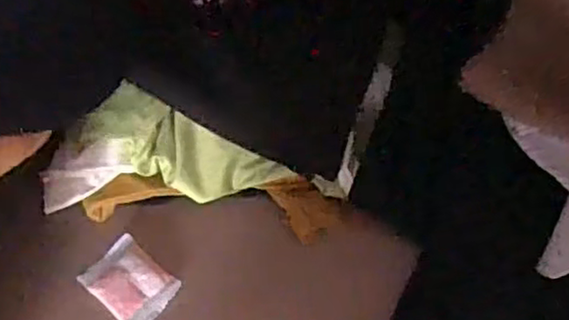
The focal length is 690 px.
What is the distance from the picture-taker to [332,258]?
421mm

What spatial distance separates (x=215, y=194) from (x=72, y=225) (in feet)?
0.307

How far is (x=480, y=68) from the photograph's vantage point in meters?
0.417

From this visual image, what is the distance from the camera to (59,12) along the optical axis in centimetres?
30.7

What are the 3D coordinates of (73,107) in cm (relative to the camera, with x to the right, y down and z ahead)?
(-9.7, -2.4, 31.7)

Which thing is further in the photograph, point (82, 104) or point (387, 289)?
point (387, 289)

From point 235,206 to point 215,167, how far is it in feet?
0.121

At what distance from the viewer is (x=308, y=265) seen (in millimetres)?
425

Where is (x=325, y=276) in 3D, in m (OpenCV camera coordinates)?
(0.025, 0.072, 0.422)

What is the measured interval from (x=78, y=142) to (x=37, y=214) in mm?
50

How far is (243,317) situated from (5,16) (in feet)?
0.753

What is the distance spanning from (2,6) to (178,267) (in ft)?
0.657

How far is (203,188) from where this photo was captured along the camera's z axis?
1.325 ft

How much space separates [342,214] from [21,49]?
20.8 cm

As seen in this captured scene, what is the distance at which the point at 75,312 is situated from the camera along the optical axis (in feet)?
1.331

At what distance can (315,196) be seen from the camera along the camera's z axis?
0.419 metres

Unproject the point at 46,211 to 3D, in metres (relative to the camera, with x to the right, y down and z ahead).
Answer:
(-0.146, 0.032, 0.421)

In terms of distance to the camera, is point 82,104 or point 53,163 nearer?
point 82,104

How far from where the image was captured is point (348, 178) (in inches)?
15.75

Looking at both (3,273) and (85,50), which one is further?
(3,273)

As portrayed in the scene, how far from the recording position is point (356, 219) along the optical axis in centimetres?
41.7
